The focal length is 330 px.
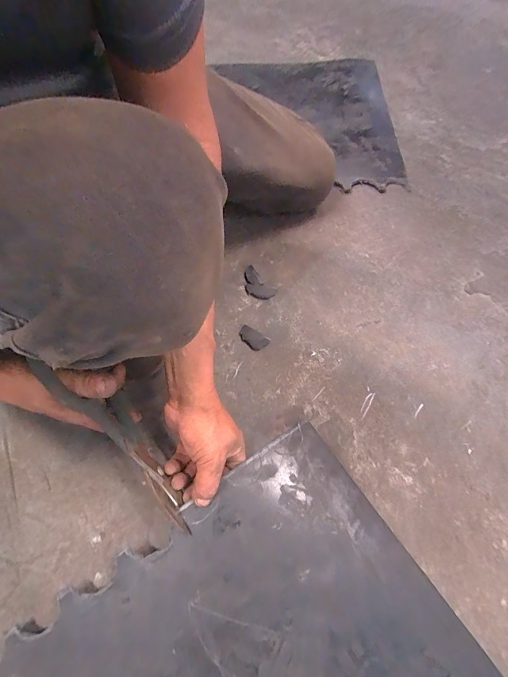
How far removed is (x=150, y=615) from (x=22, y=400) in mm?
254

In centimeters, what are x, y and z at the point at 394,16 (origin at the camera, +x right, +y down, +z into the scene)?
(41.0, -93.9, 94.9)

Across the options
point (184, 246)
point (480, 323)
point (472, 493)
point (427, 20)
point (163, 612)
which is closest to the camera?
point (184, 246)

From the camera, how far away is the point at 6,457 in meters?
0.439

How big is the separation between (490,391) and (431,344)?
0.098 metres

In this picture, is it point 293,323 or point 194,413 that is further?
point 293,323

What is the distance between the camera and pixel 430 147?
72.0 centimetres

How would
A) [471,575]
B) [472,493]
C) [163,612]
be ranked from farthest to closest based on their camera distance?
1. [472,493]
2. [471,575]
3. [163,612]

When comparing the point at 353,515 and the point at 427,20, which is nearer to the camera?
the point at 353,515

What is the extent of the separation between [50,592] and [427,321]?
615 mm

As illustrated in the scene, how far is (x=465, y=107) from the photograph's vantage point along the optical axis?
785 mm

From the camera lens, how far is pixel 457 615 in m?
0.353

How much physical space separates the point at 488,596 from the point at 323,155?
2.060 ft

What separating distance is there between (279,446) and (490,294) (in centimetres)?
42.8

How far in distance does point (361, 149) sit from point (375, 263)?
11.50 inches

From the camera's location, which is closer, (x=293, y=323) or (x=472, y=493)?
(x=472, y=493)

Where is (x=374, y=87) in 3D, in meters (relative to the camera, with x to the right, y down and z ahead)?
(0.297, -0.620, 0.806)

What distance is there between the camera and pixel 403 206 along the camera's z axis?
0.627 m

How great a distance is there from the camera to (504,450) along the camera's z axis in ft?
1.396

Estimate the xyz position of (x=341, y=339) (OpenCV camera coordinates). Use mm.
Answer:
(137, 1, 507)

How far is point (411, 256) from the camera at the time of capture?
0.578m

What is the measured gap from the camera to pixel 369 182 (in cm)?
64.9

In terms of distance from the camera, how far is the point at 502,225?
61.1 cm
